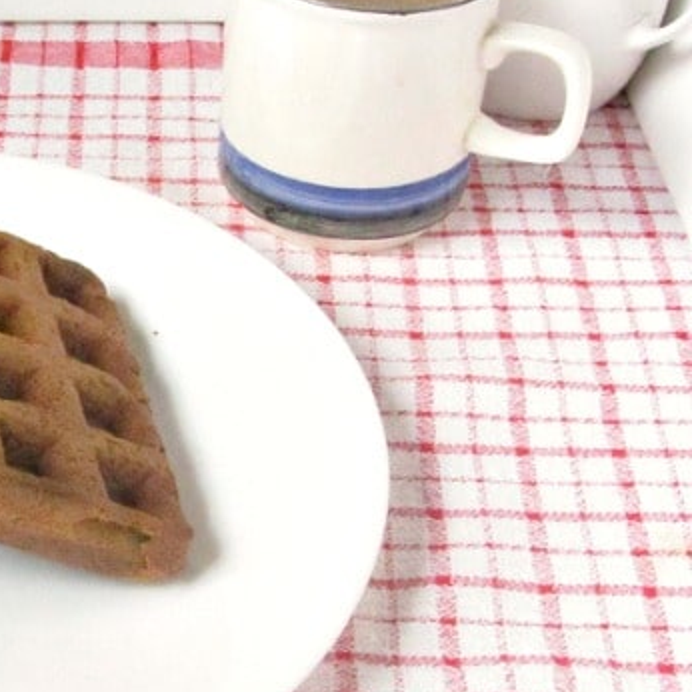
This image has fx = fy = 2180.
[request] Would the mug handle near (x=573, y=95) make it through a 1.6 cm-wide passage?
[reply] No.
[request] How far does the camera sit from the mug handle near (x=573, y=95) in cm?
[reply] The z-distance from the camera to the mug handle near (x=573, y=95) is 67.9 cm.
